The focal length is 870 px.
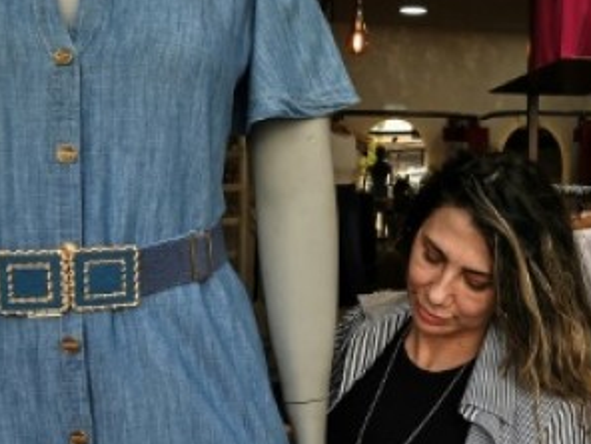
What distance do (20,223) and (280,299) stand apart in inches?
11.7

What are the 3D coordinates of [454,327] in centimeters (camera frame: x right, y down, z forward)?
(29, 19, 156)

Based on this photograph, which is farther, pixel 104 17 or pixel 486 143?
pixel 486 143

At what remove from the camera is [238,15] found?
1001 mm

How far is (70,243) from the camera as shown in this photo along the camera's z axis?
0.93 m

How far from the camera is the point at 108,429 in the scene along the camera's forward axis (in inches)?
37.0

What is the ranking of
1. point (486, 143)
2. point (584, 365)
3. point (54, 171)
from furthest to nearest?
point (486, 143) > point (584, 365) > point (54, 171)

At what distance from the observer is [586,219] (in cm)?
237

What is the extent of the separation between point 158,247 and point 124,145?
11 cm

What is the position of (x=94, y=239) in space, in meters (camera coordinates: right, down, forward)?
(-0.20, 0.01, 0.94)

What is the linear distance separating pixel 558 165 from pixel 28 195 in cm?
383

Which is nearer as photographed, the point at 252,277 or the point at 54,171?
the point at 54,171

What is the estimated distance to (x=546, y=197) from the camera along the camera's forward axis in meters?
1.61

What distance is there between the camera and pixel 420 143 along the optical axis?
515 centimetres

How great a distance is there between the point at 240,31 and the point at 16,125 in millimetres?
260

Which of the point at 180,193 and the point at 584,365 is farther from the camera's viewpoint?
the point at 584,365

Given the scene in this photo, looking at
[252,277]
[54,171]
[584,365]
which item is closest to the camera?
[54,171]

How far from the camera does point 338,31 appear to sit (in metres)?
5.07

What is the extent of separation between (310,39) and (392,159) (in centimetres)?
361

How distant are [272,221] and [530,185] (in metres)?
0.74

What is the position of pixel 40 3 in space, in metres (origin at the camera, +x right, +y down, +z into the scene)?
(-0.25, -0.23, 0.93)

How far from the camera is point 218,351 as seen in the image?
98cm

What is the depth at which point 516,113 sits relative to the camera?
17.2 ft
